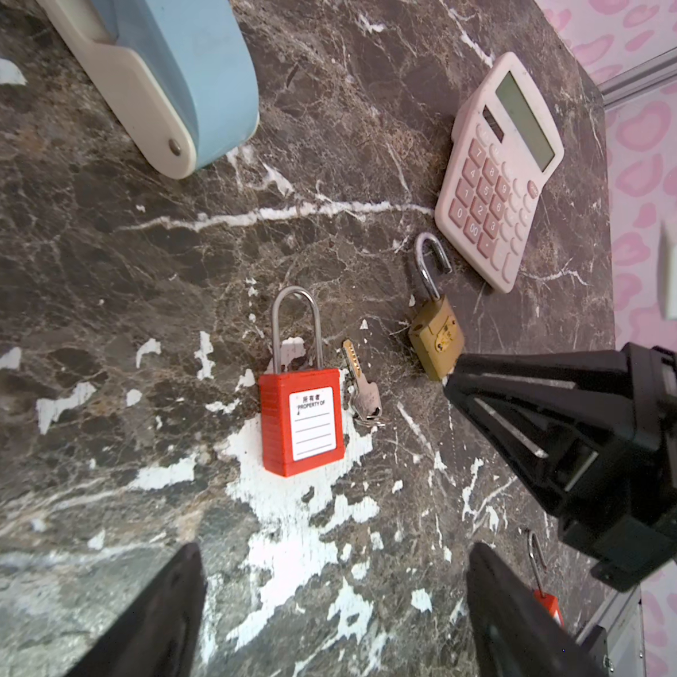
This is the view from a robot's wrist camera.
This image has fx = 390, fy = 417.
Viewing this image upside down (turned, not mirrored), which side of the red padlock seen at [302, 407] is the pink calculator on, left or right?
left
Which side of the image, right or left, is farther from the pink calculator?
left
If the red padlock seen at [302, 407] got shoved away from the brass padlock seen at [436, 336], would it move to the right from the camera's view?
no
